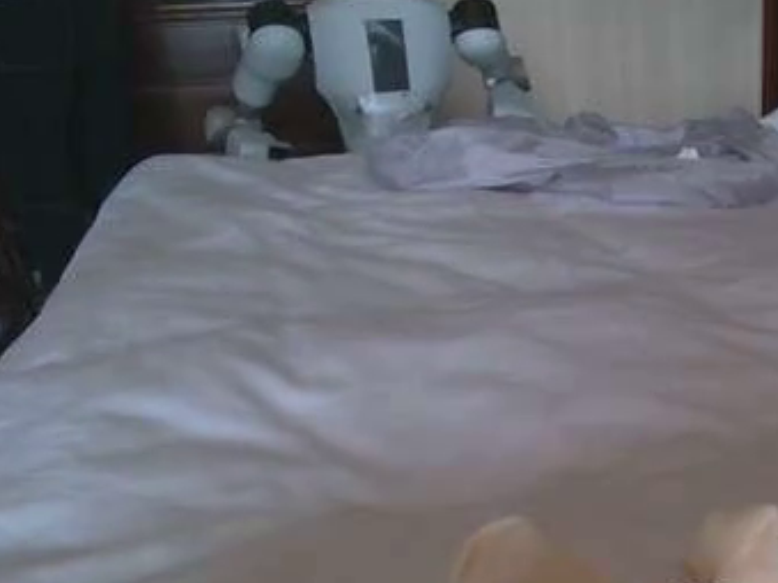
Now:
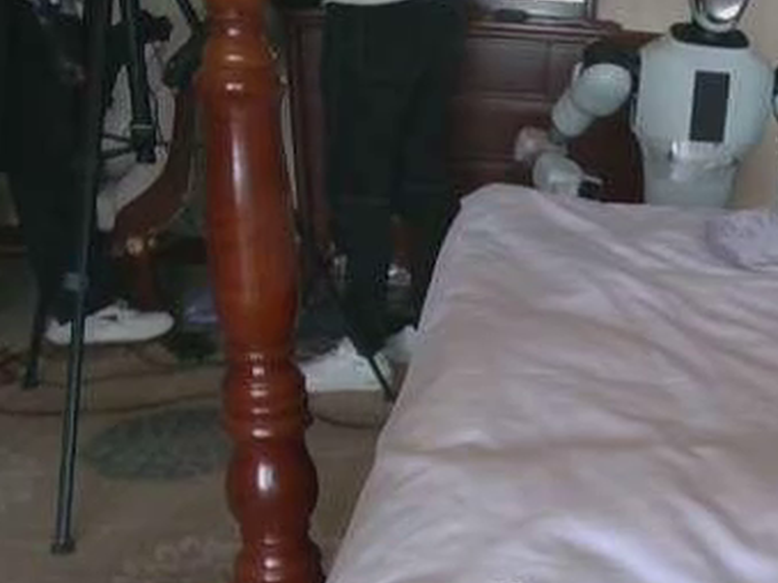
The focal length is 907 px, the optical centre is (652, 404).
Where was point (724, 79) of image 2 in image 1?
[396, 26]
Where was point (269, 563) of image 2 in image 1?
out of view
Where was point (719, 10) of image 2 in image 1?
out of view
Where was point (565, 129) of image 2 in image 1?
[250, 101]
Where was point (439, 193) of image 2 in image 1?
hidden
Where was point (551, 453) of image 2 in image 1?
[126, 353]
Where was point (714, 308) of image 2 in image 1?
[360, 226]
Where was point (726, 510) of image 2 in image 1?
[286, 365]
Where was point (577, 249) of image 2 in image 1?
[229, 198]
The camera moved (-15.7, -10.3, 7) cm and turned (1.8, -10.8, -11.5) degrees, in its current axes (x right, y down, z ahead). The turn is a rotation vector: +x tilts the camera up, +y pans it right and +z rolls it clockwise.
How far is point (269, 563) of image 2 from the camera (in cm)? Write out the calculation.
In image 1: out of view, so can't triangulate
Depth by eye ≈ 111.3 cm
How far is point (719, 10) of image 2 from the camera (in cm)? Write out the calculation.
In image 1: out of view, so can't triangulate
Depth by eye ≈ 175.8 cm
